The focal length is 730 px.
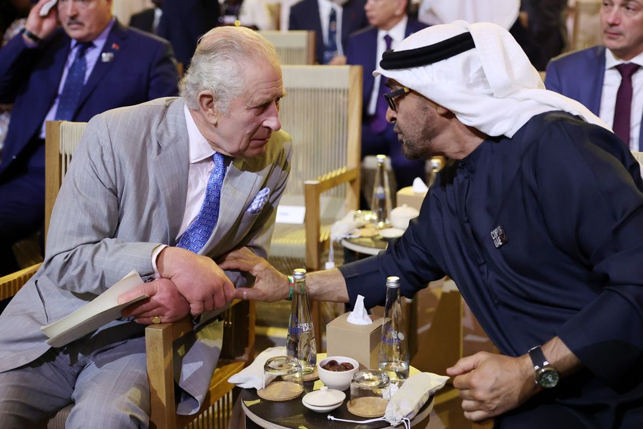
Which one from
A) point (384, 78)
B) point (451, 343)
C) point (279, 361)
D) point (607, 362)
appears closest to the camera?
point (607, 362)

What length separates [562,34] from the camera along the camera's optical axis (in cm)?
539

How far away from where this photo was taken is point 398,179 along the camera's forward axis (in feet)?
14.9

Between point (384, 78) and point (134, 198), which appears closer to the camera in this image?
point (134, 198)

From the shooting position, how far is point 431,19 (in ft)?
17.9

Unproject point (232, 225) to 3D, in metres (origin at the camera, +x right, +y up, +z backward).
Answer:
(-0.26, -0.03, -2.14)

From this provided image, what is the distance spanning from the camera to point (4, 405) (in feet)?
6.12

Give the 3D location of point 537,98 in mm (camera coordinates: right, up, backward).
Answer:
(520, 280, -1753)

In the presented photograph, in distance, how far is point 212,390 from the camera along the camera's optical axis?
6.99 feet

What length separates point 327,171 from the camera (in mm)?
3900

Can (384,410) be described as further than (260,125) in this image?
No

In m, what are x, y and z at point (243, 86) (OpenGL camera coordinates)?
(-0.22, 0.35, -2.00)

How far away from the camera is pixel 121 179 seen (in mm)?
2008

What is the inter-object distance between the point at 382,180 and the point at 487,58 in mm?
1596

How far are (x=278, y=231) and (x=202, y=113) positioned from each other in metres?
1.65

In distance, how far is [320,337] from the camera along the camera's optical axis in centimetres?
327

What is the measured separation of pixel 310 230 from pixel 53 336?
5.29ft

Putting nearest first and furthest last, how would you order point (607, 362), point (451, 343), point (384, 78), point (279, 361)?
point (607, 362)
point (279, 361)
point (451, 343)
point (384, 78)

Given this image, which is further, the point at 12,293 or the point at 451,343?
the point at 451,343

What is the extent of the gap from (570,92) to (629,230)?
2376mm

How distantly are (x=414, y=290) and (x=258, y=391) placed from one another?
1.91 feet

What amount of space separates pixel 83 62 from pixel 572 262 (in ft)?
9.42

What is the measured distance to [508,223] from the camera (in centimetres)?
177
